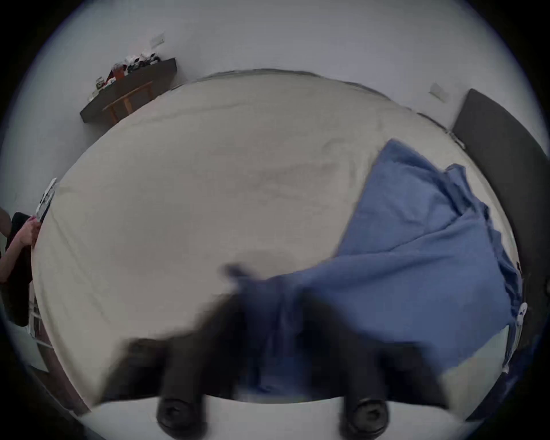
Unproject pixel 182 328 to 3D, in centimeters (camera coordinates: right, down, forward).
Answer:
(-6.8, 7.9, 9.0)

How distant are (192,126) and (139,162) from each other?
12.2 centimetres

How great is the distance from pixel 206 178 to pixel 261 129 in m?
0.133

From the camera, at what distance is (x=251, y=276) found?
11.5 cm

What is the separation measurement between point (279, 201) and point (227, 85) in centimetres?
65.9

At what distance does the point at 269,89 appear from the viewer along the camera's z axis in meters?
0.424

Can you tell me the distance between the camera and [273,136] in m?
0.224

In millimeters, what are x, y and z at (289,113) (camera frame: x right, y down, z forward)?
(30, -222, 288)

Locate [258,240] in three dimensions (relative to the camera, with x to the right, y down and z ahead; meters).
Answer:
(-0.013, 0.016, 0.132)

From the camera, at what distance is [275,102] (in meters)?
0.332

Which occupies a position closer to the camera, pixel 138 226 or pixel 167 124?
pixel 138 226

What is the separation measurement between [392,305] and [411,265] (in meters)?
0.057

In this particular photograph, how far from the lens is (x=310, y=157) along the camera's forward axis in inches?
7.75

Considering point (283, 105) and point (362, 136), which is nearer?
point (362, 136)

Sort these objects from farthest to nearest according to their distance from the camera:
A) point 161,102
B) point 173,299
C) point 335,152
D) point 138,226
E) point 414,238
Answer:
1. point 161,102
2. point 335,152
3. point 414,238
4. point 138,226
5. point 173,299

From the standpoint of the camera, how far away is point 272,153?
19.9 cm

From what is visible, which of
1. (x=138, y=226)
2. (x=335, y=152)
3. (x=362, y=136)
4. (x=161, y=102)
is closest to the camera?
(x=138, y=226)

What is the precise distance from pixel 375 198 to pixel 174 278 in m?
0.225

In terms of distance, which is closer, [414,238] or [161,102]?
[414,238]

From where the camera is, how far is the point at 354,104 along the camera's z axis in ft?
1.269

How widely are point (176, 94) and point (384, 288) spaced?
0.922 m

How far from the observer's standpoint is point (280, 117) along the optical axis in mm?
268

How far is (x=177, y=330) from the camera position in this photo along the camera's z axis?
0.088 m
